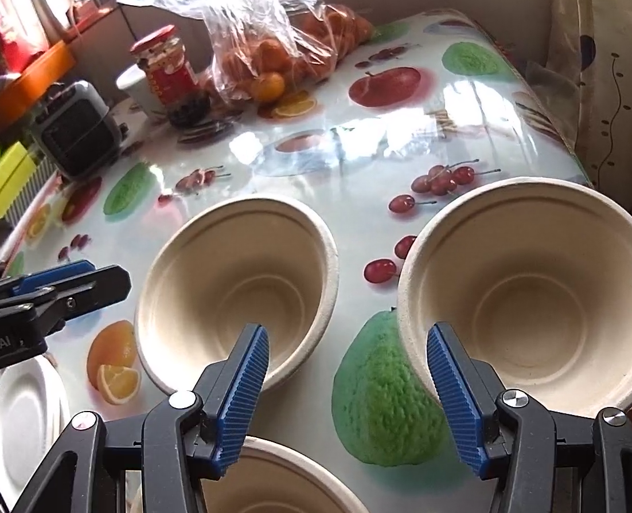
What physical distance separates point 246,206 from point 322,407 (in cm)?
12.9

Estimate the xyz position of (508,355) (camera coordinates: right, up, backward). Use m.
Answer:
(0.099, -0.053, -0.161)

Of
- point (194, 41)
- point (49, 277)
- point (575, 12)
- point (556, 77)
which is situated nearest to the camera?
point (49, 277)

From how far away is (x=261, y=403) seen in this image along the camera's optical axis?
0.197 m

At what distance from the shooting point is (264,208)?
21.4 centimetres

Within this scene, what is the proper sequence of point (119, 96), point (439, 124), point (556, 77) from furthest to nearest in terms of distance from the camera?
point (119, 96), point (556, 77), point (439, 124)

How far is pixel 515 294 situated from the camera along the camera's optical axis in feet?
0.575

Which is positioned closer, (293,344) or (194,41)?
(293,344)

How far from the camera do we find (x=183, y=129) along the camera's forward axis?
0.435 m

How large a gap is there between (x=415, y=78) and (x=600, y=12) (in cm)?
23.9

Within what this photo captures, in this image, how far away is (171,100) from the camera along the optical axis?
405 mm

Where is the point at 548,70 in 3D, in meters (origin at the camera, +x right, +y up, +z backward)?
(0.410, 0.330, -0.465)

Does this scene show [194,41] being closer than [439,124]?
No

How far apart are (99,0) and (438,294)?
87.1 centimetres

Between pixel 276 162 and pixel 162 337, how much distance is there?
194 mm

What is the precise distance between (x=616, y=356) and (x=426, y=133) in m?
0.233

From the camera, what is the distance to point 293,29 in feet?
1.205

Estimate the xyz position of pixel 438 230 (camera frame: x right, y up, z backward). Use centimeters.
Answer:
(6.1, 1.3, -16.9)

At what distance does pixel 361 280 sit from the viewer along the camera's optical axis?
225 mm

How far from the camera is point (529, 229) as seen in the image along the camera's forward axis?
166 mm

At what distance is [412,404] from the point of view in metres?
0.171

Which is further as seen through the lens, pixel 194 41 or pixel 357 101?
pixel 194 41

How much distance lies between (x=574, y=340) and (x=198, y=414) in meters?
0.180
